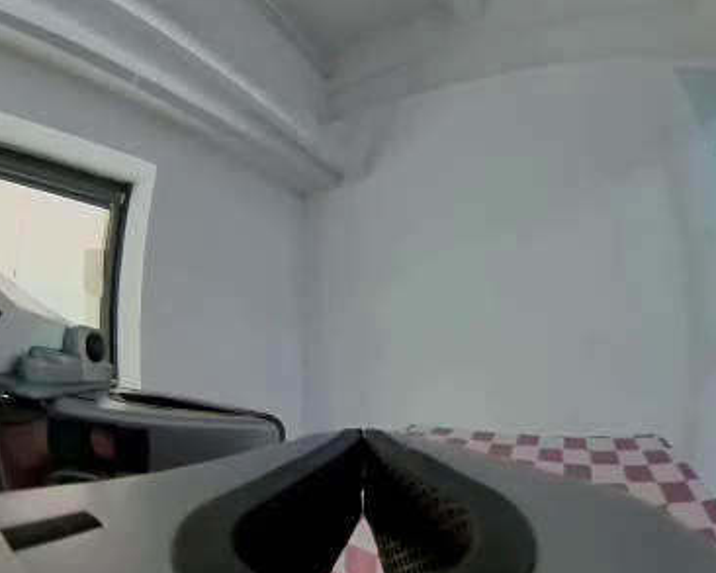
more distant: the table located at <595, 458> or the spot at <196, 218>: the spot at <196, 218>
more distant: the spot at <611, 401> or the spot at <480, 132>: the spot at <480, 132>
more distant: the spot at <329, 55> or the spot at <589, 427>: the spot at <329, 55>
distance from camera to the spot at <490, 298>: 1.42m
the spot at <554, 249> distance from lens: 1.28m
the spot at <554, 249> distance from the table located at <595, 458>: 1.01m
